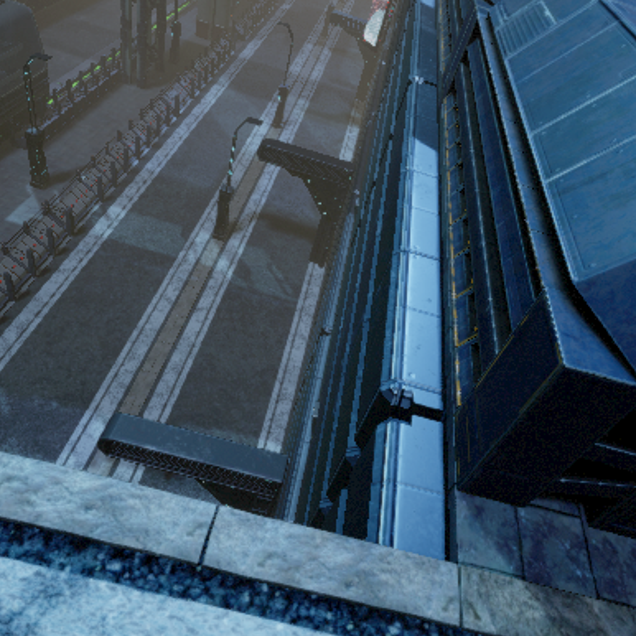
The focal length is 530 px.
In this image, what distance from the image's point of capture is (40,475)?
2.63m

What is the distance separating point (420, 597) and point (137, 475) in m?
13.9

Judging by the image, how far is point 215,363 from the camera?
1809 centimetres

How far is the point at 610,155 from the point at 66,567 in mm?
3428

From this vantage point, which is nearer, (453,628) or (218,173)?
(453,628)

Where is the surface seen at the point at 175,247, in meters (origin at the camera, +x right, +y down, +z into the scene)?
(-5.65, -2.92, 21.30)

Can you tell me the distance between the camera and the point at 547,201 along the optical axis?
2.98 metres

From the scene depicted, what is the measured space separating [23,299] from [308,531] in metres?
18.3

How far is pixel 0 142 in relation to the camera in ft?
75.8

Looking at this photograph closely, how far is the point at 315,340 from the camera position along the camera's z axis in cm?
1340

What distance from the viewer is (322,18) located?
44587 mm

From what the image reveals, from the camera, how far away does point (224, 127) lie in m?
28.4

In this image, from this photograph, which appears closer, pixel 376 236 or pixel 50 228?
pixel 376 236

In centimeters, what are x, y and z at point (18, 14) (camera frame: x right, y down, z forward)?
(-1292, -1327, 2238)

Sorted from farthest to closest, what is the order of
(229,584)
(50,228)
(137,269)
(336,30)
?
(336,30), (137,269), (50,228), (229,584)

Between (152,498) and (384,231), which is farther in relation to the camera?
(384,231)

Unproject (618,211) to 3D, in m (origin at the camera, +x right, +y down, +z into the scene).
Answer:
(1.53, -0.55, 2.56)

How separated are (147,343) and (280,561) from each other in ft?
53.8

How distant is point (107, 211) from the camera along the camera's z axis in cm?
2182

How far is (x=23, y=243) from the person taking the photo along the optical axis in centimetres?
1879

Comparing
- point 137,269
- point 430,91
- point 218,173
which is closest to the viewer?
point 430,91

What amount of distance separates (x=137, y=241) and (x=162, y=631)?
20274mm

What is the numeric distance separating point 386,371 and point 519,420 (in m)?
1.39
